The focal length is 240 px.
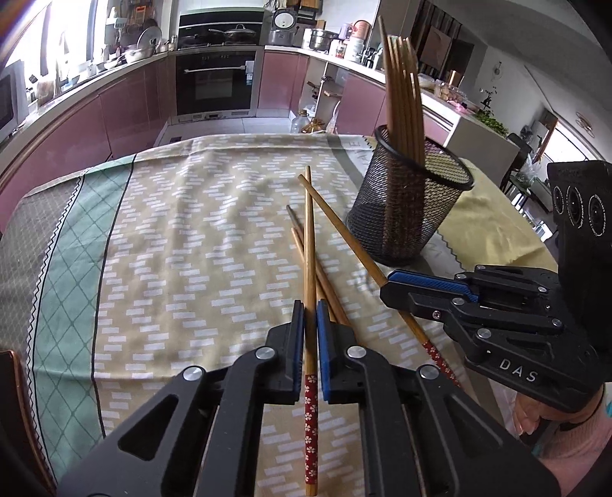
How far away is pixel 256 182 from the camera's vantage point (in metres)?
0.238

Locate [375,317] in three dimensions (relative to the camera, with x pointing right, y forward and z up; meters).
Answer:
(0.050, 0.167, -0.052)

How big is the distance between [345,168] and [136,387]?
1.034 feet

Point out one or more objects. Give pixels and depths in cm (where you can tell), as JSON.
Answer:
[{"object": "oven", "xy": [216, 80], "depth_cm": 167.6}, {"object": "bamboo chopstick", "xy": [310, 244], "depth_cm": 15.1}, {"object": "black mesh cup", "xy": [409, 206]}]

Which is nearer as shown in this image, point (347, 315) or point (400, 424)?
point (400, 424)

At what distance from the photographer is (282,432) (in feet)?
0.343

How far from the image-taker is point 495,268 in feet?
0.432

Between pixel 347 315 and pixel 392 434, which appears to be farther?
pixel 347 315

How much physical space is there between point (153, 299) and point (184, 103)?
2.401m

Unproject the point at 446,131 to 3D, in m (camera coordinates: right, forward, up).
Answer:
(0.461, 0.619, 0.387)

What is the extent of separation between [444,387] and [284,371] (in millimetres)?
55

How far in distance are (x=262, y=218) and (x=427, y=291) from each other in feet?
0.492

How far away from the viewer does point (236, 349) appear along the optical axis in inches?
5.25

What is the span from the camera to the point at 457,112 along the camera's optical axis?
59.8 centimetres

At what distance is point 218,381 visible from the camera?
0.227 feet

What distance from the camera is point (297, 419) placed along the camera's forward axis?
0.367 ft

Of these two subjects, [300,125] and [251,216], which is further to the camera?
[300,125]

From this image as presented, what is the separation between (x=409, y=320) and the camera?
14.3 cm
